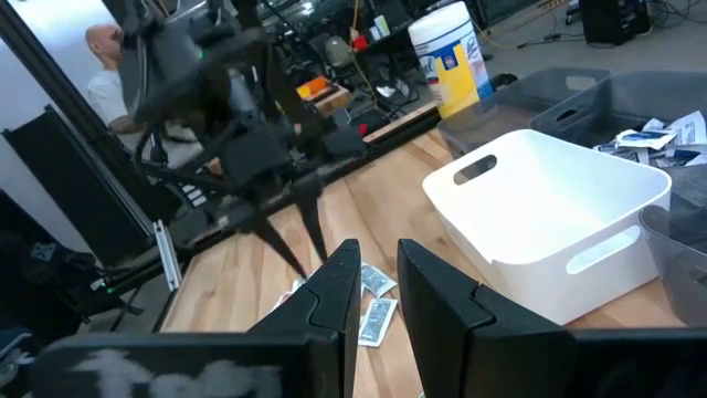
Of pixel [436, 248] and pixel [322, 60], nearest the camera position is pixel [436, 248].
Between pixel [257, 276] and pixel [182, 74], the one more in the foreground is pixel [182, 74].
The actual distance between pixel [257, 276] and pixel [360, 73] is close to 3.413 metres.
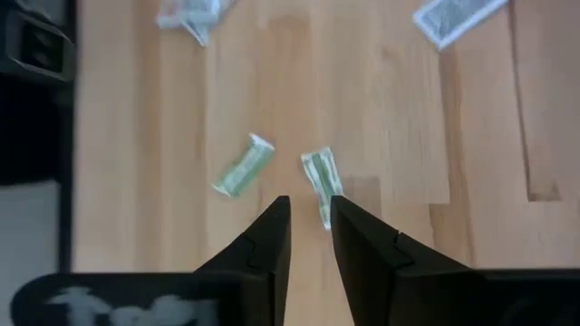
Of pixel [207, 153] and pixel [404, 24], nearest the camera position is pixel [404, 24].
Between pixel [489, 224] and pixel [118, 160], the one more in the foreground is pixel [489, 224].
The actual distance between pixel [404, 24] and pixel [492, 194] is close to 0.129 metres.
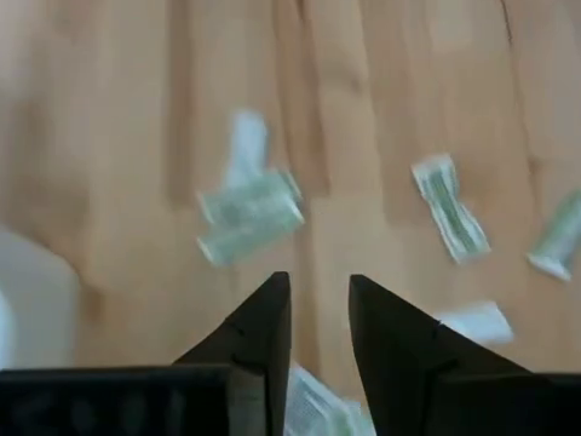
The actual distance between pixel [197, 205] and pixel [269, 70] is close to 0.099 metres.
